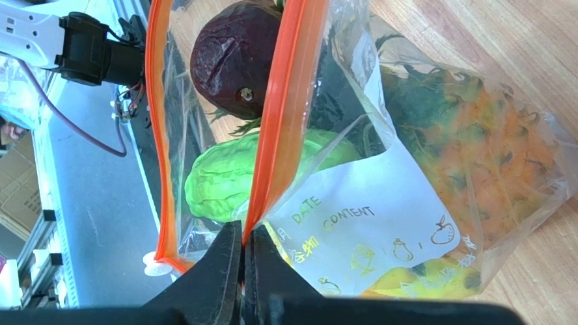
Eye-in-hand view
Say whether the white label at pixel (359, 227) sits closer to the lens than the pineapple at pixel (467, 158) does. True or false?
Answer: True
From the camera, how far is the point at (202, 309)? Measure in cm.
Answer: 7.5cm
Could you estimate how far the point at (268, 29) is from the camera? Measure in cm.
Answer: 17.8cm
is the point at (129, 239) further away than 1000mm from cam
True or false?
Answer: False
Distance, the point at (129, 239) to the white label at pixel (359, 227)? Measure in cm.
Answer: 57.2cm
